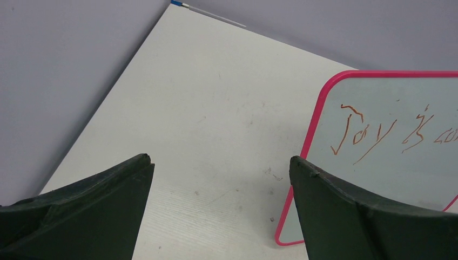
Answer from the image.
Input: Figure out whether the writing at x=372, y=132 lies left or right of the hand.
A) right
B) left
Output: A
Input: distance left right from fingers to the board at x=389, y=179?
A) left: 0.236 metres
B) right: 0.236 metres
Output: B
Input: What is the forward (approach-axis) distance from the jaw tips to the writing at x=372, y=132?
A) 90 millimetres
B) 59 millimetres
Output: A
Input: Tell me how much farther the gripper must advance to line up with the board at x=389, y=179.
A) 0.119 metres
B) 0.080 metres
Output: B
